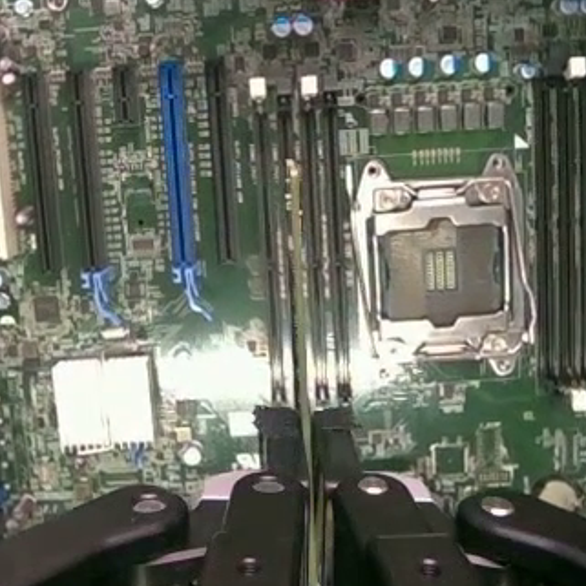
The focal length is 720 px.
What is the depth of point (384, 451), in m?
0.341
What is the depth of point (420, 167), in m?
0.326
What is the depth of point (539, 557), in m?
0.091
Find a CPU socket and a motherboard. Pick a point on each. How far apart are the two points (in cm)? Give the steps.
CPU socket: pixel (446, 293), depth: about 33.0 cm
Motherboard: pixel (230, 194), depth: about 32.6 cm
Offset across the image: about 10.8 cm
Depth offset = 33.0 - 32.6 = 0.4 cm
Straight-line distance = sqrt(offset across the image^2 + depth offset^2) = sqrt(10.8^2 + 0.4^2) = 10.8 cm
